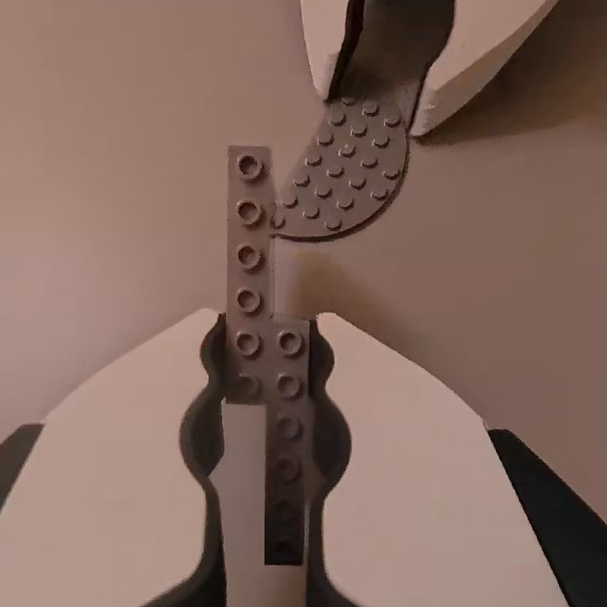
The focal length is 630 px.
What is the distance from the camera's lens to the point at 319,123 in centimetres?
22.0

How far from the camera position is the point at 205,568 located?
0.069m

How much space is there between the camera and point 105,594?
65mm

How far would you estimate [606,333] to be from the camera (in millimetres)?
203

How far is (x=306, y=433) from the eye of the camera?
11.7 cm

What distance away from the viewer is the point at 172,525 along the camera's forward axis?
0.243 feet

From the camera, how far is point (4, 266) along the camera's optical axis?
0.672 feet

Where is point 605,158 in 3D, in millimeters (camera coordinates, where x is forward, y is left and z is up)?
(218, -97, 45)

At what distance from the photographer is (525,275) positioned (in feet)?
0.681

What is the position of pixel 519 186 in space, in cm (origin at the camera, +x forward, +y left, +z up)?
(21.5, -6.9, 3.6)

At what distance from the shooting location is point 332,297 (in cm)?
20.5
